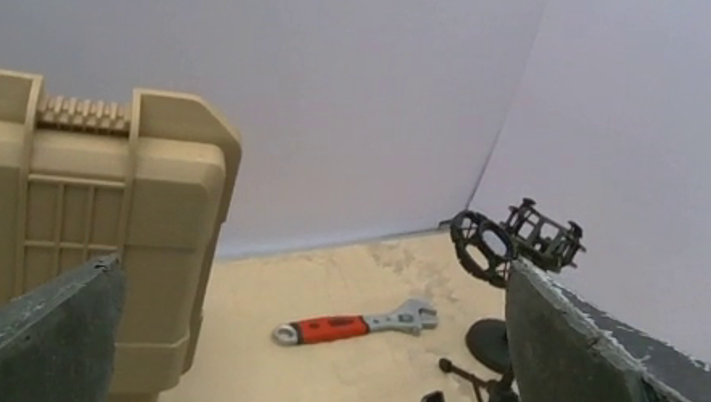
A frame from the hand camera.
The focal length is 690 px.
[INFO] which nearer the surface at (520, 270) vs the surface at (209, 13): surface at (520, 270)
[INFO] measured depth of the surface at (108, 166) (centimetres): 38.6
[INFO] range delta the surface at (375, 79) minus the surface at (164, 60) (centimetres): 19.4
